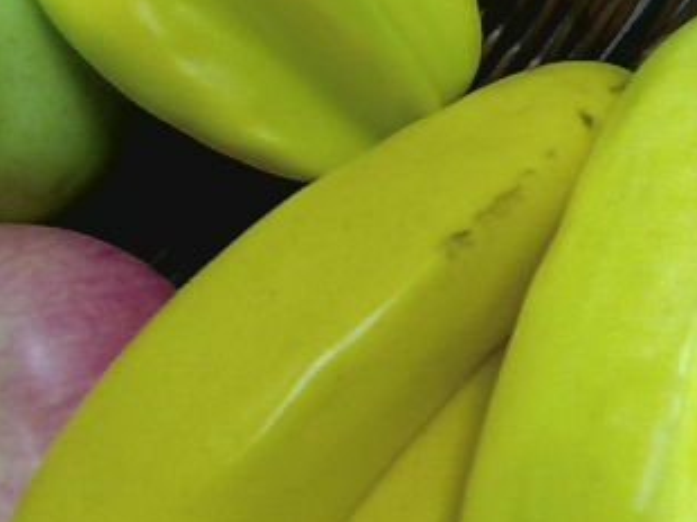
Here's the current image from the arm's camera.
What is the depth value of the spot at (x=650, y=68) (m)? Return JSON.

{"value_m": 0.167}

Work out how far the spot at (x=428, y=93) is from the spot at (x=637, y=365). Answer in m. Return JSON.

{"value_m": 0.087}

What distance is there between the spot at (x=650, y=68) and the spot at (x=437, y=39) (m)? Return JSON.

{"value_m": 0.049}

